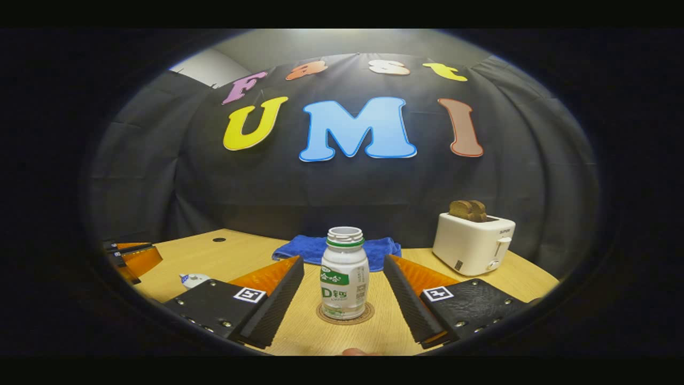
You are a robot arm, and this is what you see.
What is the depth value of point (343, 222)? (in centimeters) 53.2 cm
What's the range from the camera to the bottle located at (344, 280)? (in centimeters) 19.1 cm
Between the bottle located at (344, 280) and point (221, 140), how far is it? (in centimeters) 84.6 cm
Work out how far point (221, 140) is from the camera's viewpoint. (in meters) 0.634 m
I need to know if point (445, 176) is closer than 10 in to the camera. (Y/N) N
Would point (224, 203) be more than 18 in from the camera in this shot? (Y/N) Y
